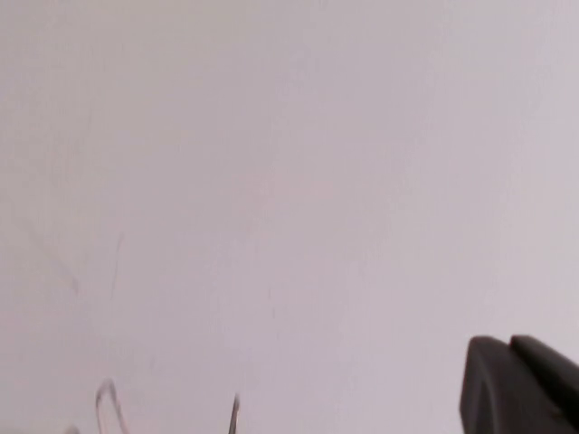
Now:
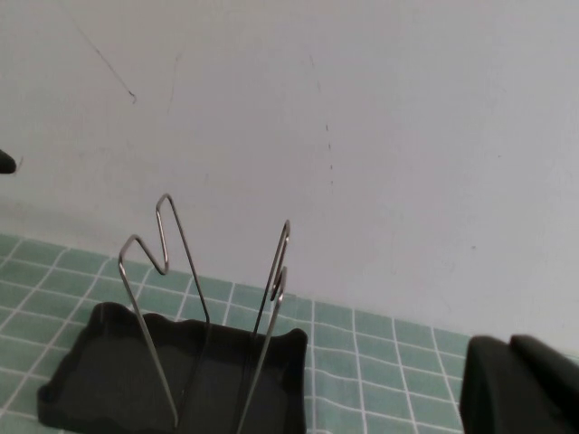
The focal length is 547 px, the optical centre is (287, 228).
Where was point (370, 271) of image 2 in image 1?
[332, 406]
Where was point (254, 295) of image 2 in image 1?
out of view
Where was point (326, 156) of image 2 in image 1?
[271, 289]
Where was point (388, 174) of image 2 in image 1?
[334, 300]
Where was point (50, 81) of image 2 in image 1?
out of view
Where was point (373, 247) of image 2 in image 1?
[330, 378]
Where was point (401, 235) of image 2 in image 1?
[356, 362]
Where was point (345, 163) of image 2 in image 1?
[290, 294]
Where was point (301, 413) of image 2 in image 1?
out of view
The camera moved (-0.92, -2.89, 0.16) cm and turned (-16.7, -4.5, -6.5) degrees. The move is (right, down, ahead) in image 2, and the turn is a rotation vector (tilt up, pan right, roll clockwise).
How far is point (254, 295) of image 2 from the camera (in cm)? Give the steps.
In image 1: out of view, so can't triangulate
Depth by eye ≈ 62.8 cm
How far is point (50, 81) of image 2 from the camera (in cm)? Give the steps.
In image 1: out of view, so can't triangulate
Depth by eye ≈ 54.5 cm
